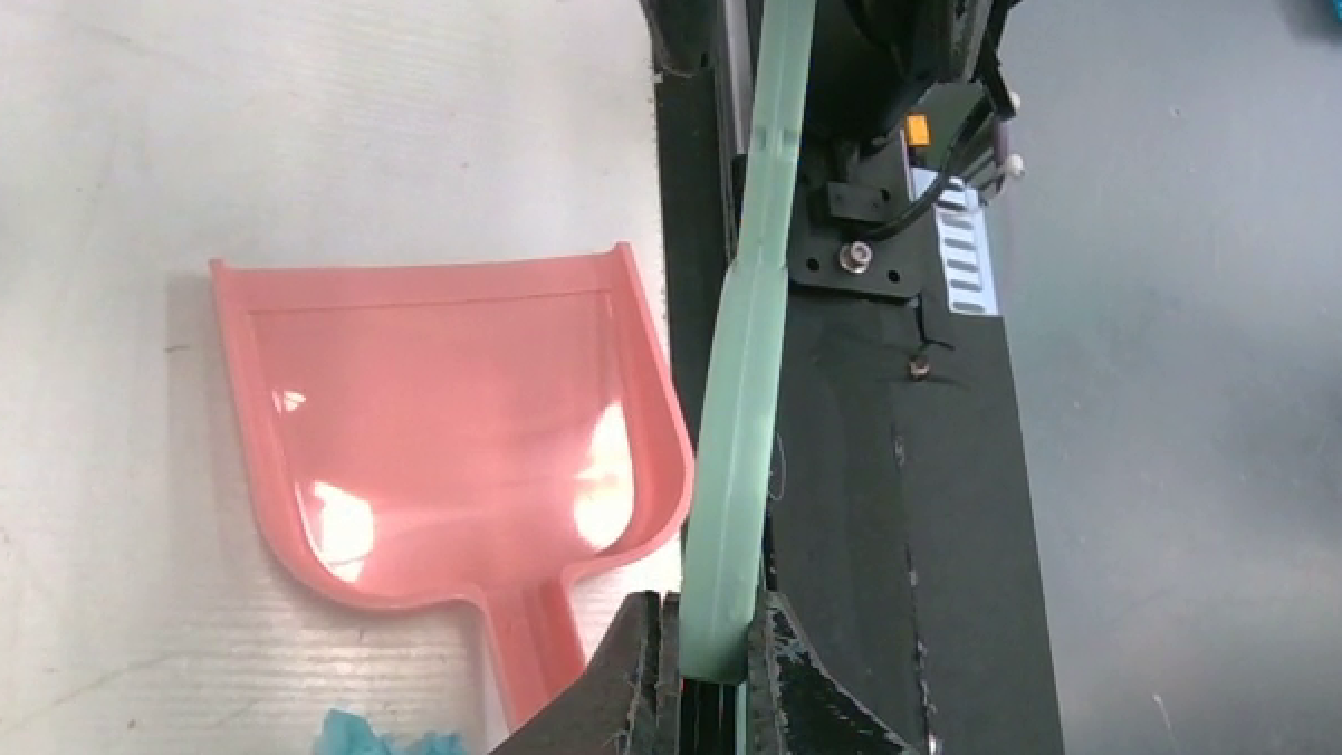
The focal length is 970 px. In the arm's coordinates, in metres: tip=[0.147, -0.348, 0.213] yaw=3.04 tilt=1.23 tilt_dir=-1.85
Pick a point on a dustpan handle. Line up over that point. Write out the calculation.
Dustpan handle: at (537, 648)
Going straight down, the gripper lands at: (462, 714)
Error right in the picture ≈ 0.014 m
Error up in the picture ≈ 0.018 m
Picture right, in the arm's axes = (cos(yaw), sin(yaw)) = (cos(3.04), sin(3.04)) = (-0.995, 0.101)
Picture up, in the arm's axes = (-sin(yaw), cos(yaw)) = (-0.101, -0.995)
Move = error right × picture right + error up × picture up = 0.014 × (-0.995, 0.101) + 0.018 × (-0.101, -0.995) = (-0.016, -0.016) m
Target = tip + move = (0.147, -0.348) + (-0.016, -0.016) = (0.131, -0.364) m
Length of the move = √((-0.016)² + (-0.016)²) = 0.023 m
Lined up to begin with (within 0.02 m)? 0.023 ≥ 0.02, so no
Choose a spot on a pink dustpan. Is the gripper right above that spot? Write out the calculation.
Pink dustpan: at (456, 398)
Going straight down, the gripper lands at: (462, 714)
Error right in the picture ≈ -0.013 m
Error up in the picture ≈ 0.106 m
Picture right, in the arm's axes = (cos(yaw), sin(yaw)) = (cos(3.04), sin(3.04)) = (-0.995, 0.101)
Picture up, in the arm's axes = (-sin(yaw), cos(yaw)) = (-0.101, -0.995)
Move = error right × picture right + error up × picture up = -0.013 × (-0.995, 0.101) + 0.106 × (-0.101, -0.995) = (0.002, -0.107) m
Target = tip + move = (0.147, -0.348) + (0.002, -0.107) = (0.149, -0.455) m
Length of the move = √(0.002² + (-0.107)²) = 0.107 m
Lined up (within 0.02 m)? 0.107 ≥ 0.02, so no
